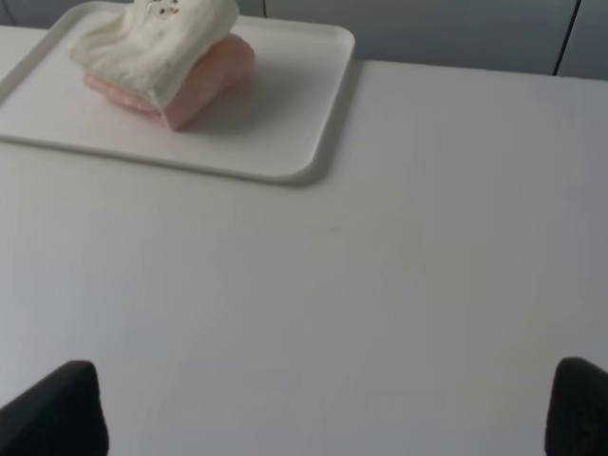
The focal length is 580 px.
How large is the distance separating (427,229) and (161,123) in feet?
0.983

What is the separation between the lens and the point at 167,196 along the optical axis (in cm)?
54.1

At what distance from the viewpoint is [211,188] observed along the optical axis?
21.57 inches

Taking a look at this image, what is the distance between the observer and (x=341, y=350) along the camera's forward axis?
0.434m

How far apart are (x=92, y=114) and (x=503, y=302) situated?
17.91 inches

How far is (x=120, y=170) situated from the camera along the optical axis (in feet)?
1.854

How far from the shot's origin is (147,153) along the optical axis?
58.5 centimetres

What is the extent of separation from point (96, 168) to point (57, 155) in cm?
4.6

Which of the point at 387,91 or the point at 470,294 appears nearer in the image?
the point at 470,294

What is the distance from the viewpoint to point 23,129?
609mm

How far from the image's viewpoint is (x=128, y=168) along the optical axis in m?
0.567

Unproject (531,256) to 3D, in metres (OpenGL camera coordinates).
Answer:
(0.188, -0.023, -0.486)

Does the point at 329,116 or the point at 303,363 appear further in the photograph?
the point at 329,116

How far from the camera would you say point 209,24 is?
0.570 metres

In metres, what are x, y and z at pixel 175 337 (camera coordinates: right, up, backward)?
(-0.100, -0.083, -0.445)

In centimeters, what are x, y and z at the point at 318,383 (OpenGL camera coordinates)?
(0.9, -11.0, -41.7)

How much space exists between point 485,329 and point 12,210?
1.390 feet

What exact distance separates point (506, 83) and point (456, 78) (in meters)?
0.054

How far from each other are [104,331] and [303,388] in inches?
6.37

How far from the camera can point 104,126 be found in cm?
61.2
